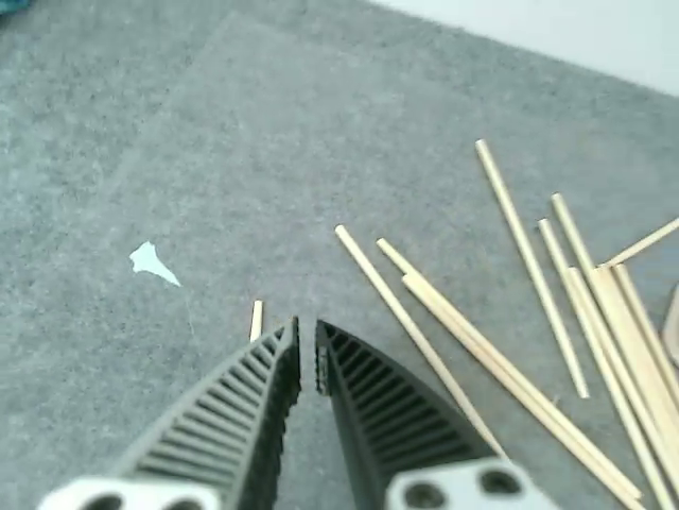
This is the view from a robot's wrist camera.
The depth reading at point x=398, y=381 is 104mm.
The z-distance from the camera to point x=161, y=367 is 246mm.
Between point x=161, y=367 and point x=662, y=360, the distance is 291mm.
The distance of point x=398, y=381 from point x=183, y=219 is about 221mm.
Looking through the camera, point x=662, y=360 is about 292mm away.
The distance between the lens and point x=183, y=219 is 290mm.
